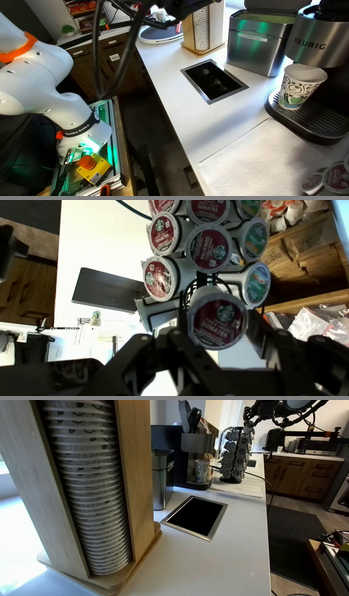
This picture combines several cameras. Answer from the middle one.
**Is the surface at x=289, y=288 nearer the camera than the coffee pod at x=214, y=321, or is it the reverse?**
The nearer one is the coffee pod at x=214, y=321.

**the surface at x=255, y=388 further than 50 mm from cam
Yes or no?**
Yes

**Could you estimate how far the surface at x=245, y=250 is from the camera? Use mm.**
Close to 237 mm.

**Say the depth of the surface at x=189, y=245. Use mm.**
I'd estimate 213 mm.

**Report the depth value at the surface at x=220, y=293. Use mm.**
The camera is 155 mm from the surface at x=220, y=293.

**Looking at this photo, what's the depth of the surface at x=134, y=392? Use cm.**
The camera is 9.9 cm from the surface at x=134, y=392.

